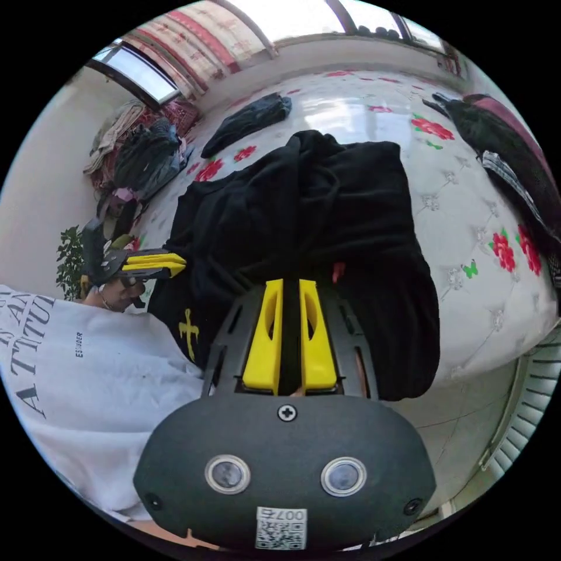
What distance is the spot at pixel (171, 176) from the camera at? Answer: 57.5 centimeters
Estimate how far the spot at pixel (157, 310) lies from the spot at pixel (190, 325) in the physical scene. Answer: 14.0 centimeters
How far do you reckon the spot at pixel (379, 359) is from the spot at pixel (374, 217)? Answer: 16.8 centimeters
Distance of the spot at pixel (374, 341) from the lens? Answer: 16.0 centimeters
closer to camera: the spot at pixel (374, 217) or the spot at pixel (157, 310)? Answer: The spot at pixel (374, 217)
